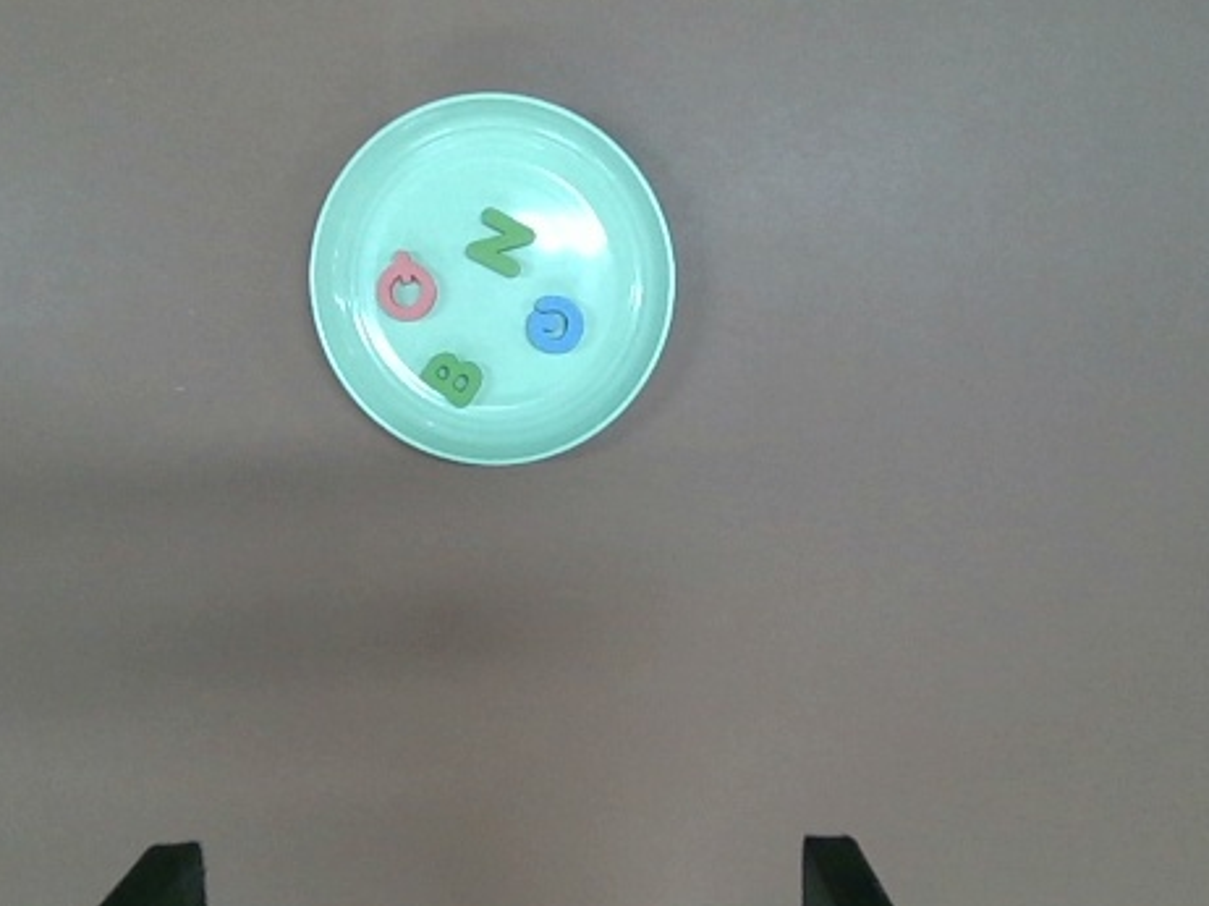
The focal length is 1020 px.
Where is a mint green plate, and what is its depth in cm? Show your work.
Pixel: (493, 263)
Edge pixels: (491, 95), (491, 464)
Span in pixels = 464 - 95 = 369 px
Actual span ≈ 19.9 cm
Distance = focal length * actual span / span in pixels = 1020 * 19.9 / 369 = 55.0 cm
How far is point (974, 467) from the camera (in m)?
0.585
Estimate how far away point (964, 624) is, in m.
0.602
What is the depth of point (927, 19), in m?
0.542
